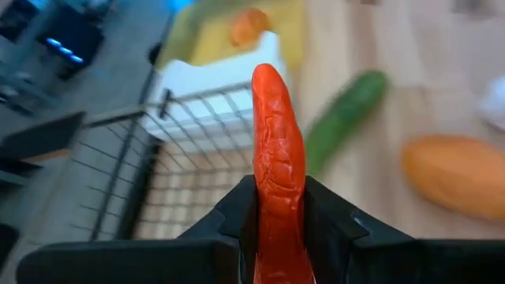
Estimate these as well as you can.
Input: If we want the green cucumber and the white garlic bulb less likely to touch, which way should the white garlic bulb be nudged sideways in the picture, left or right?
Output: Right.
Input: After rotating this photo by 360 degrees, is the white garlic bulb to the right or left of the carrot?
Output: Right.
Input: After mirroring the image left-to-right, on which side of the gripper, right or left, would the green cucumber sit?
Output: Left.
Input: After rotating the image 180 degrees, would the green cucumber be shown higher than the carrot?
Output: No.
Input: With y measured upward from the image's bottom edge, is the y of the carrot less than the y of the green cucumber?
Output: Yes.
